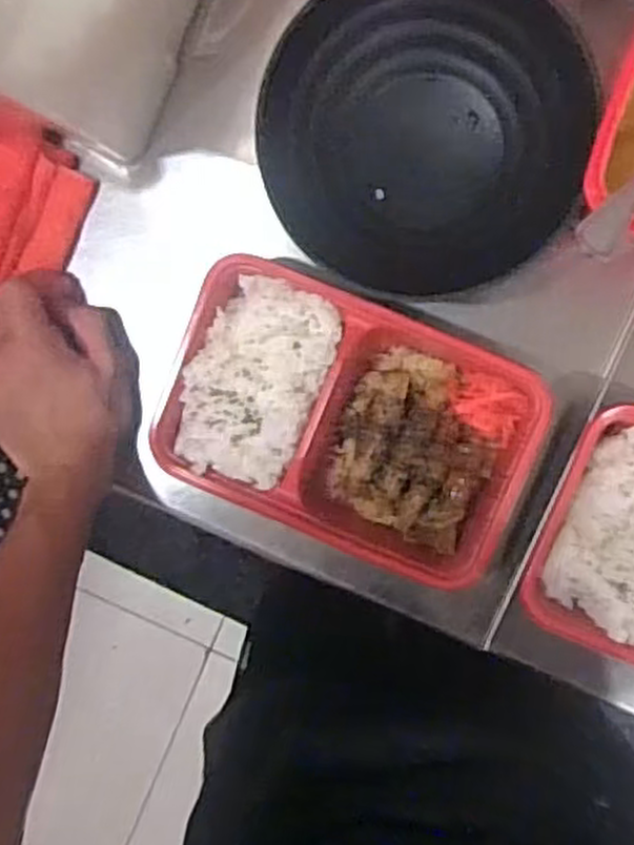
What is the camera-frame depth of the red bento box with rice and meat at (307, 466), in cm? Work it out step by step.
Opposite edges: (180, 350), (522, 494)
Actual span parallel to the image plane ≈ 22.7 cm
Span in pixels = √((522 − 180)² + (494 − 350)²) = 371 px
Focal length ≈ 840 px
Distance = focal length × actual span / span in pixels = 840 × 22.7 / 371 = 51.4 cm
